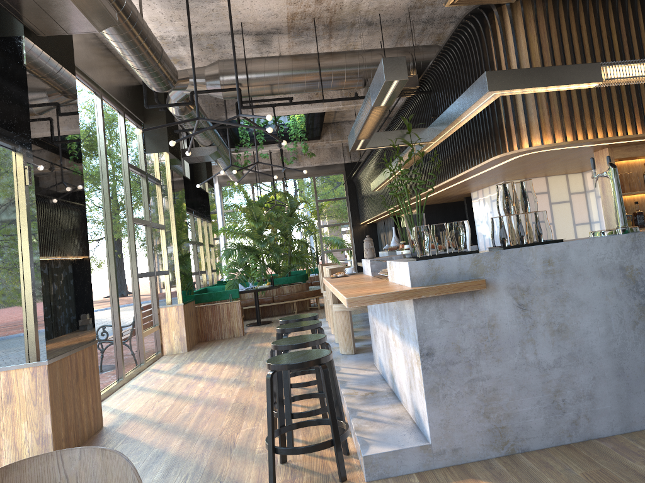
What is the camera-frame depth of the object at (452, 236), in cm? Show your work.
Edge pixels: (451, 222), (454, 252)
Physical size across the view ≈ 19.0 cm
Size in the image = √((454 − 451)² + (252 − 222)²) = 30 px
Focal length ≈ 560 px
Distance = focal length × physical size ÷ size in the image = 560 × 19.0 ÷ 30 = 354.7 cm
